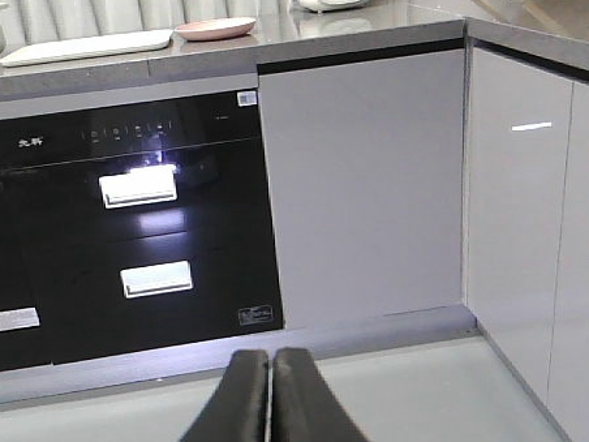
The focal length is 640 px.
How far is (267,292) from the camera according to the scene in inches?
63.88

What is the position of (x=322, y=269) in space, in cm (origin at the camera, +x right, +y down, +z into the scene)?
(7.0, 12.2, 161.5)

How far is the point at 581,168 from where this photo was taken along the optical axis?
1.03m

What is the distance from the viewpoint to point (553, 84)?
109.4 cm

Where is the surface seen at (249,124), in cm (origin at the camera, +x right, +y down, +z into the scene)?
(-10.1, -21.5, 144.4)

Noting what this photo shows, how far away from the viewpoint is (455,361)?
1.64 metres

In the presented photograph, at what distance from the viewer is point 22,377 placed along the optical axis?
1.62m

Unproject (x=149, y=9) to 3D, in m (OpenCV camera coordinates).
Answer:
(-0.434, -0.631, 1.936)

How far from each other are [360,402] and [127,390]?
0.61m

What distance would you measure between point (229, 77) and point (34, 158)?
46.4cm

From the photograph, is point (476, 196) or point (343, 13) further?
point (343, 13)

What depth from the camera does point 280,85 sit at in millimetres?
1415

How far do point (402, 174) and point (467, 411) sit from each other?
0.56 meters

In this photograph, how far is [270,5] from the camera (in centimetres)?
196.0

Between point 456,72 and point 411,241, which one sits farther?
point 411,241

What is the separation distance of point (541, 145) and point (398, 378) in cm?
71.0

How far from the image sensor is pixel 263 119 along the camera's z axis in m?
1.44

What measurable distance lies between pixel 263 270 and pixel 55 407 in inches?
25.38

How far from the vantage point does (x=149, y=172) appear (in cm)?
145.6

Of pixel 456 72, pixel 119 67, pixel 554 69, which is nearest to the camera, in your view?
pixel 554 69

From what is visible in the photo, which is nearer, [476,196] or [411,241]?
[476,196]

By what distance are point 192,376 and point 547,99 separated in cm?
109.3

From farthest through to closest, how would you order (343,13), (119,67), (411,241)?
(343,13) > (411,241) > (119,67)
